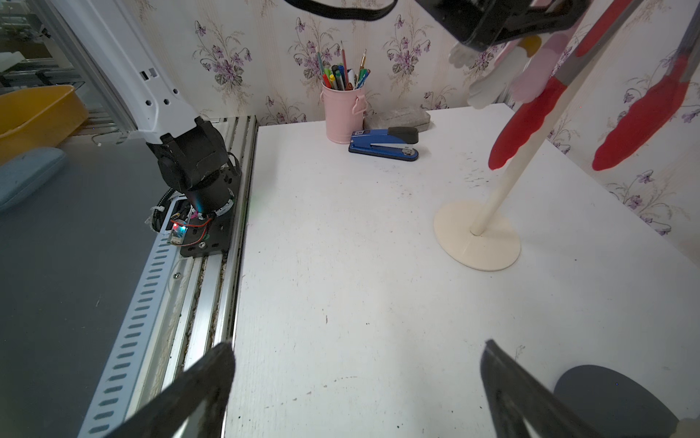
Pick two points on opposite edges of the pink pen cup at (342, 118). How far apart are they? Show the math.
True span: about 10.7 cm
Opposite edges: (342, 143), (344, 91)
Span in pixels = sqrt((344 - 342)^2 + (143 - 91)^2) = 52 px
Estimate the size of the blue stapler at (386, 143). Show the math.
True span: about 14.0 cm
Opposite edges: (349, 143), (414, 143)
Span in pixels = 414 - 349 = 65 px
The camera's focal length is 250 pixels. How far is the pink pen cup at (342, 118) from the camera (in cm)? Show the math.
Distance = focal length * true span / span in pixels = 250 * 10.7 / 52 = 51.4 cm
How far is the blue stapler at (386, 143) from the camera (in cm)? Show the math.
Distance = focal length * true span / span in pixels = 250 * 14.0 / 65 = 53.8 cm
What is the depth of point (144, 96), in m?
0.28
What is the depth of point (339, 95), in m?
0.50
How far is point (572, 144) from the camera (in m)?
0.59
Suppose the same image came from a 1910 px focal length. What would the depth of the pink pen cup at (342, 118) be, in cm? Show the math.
Distance = focal length * true span / span in pixels = 1910 * 10.7 / 52 = 393.0 cm
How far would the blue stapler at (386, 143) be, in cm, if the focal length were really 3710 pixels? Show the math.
Distance = focal length * true span / span in pixels = 3710 * 14.0 / 65 = 799.1 cm
